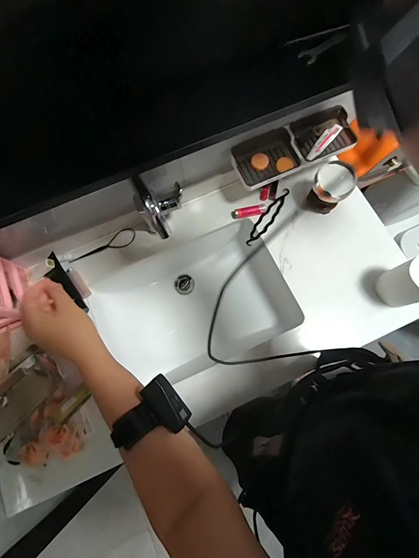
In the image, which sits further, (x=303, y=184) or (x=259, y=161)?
(x=303, y=184)

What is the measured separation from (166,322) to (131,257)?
21.6 cm

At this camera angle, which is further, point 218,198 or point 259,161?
point 218,198

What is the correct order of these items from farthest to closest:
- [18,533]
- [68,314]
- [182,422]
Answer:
1. [18,533]
2. [68,314]
3. [182,422]

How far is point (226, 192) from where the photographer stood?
72.5 centimetres

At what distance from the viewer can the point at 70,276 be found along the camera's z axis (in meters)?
0.66

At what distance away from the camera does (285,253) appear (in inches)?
26.90

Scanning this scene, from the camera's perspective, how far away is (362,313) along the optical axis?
2.076 ft

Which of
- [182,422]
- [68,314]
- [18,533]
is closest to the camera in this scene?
[182,422]

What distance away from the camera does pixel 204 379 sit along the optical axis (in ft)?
1.93

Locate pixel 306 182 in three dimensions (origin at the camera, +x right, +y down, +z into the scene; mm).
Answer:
(246, -245, 727)

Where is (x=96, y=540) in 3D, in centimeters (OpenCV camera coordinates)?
(-50.9, 117.8, 128.3)

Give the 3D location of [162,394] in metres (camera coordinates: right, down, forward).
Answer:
(-0.060, 0.145, 0.360)

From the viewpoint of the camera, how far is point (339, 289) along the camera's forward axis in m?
0.66

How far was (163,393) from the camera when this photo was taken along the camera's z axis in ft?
1.18

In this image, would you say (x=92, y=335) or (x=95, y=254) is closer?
(x=92, y=335)

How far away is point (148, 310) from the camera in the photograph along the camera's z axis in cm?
80.7

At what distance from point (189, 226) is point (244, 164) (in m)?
0.19

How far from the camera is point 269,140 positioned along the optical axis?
25.67 inches

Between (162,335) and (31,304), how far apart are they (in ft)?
1.48

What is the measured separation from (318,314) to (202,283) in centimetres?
34.4

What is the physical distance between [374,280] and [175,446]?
57.2 centimetres

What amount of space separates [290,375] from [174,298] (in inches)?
15.48
